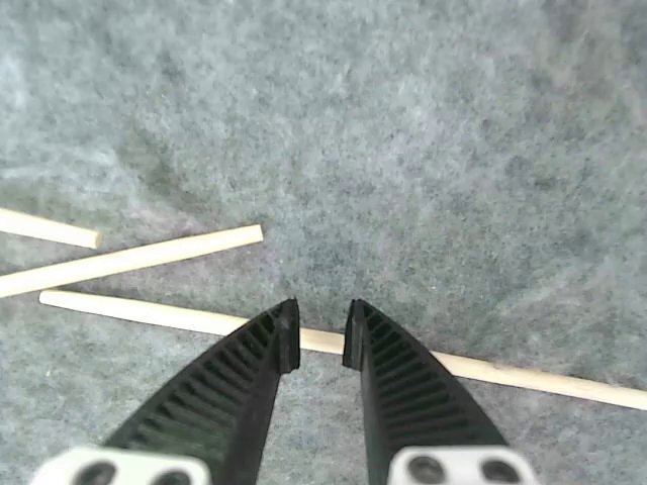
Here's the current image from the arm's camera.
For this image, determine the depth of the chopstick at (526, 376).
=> 13.8 cm
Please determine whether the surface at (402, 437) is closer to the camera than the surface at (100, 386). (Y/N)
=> Y
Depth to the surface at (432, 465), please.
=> 7.3 cm
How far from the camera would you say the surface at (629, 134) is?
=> 12.6 cm
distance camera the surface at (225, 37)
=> 11.4 cm
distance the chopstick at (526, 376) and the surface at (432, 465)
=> 7.8 cm
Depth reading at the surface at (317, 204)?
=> 12.8 cm
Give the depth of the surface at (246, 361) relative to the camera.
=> 10.0 cm
